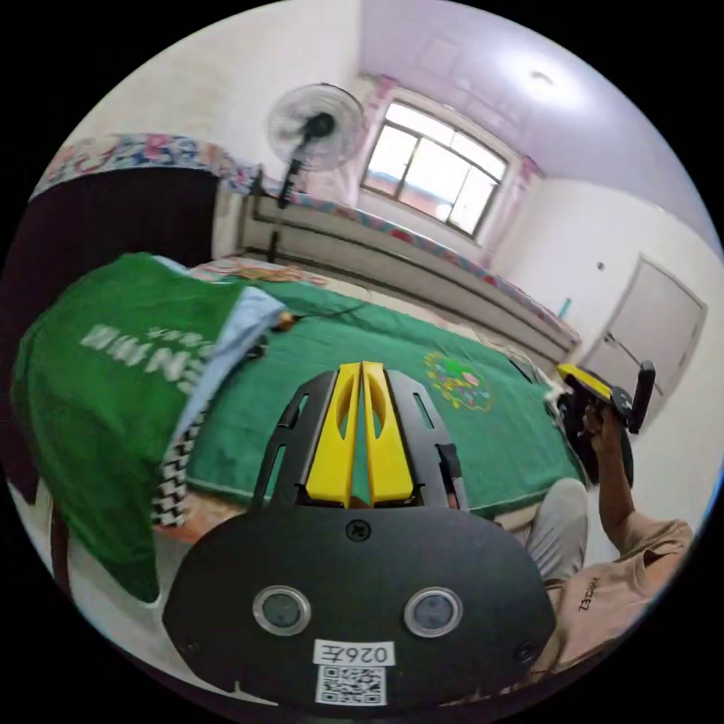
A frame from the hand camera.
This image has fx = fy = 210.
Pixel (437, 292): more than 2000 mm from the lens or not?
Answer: No.
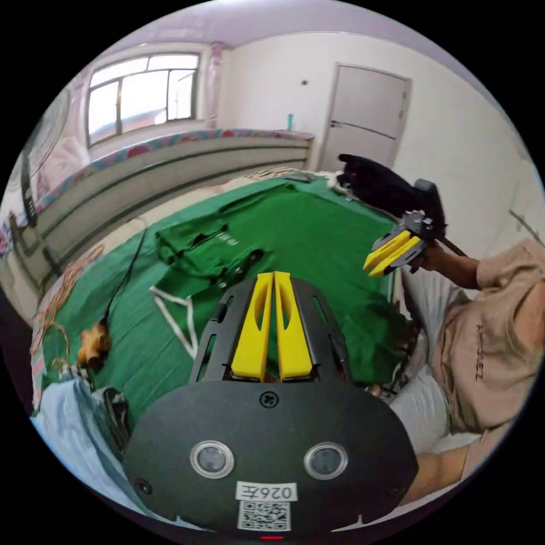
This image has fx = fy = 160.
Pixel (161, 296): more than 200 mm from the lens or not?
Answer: Yes.
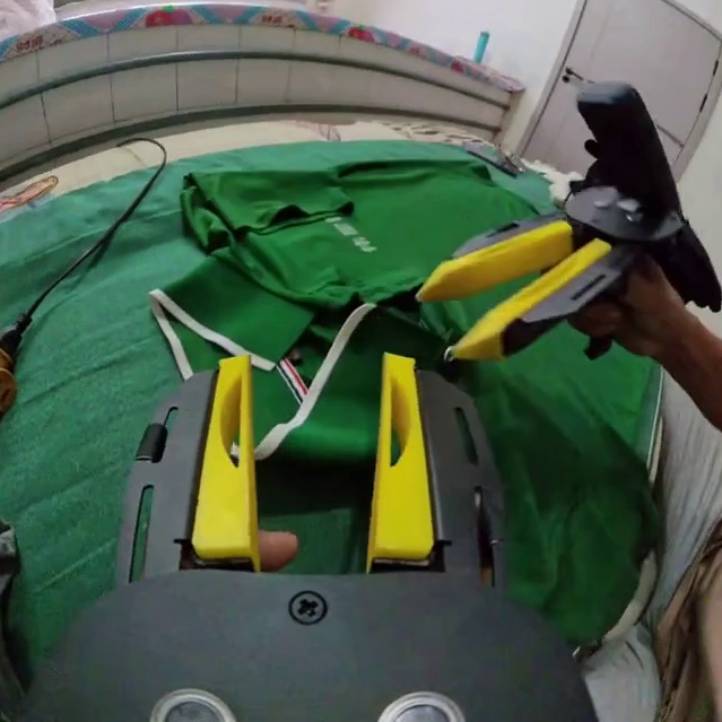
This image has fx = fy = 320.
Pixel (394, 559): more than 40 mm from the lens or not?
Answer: Yes.
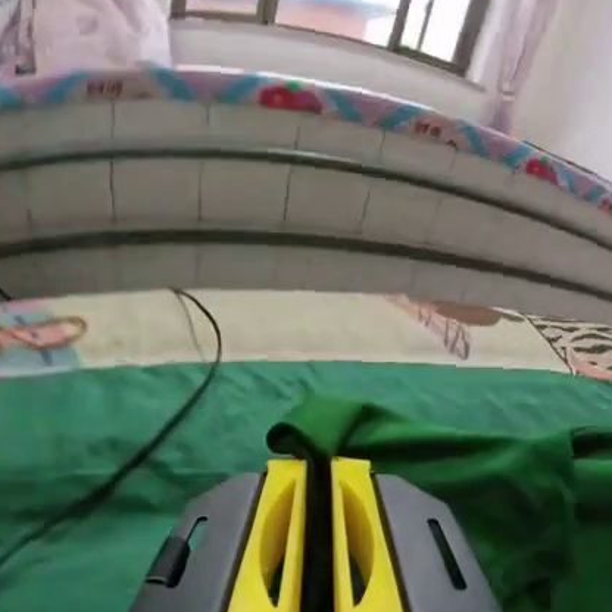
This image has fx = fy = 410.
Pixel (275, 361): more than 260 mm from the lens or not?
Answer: Yes.
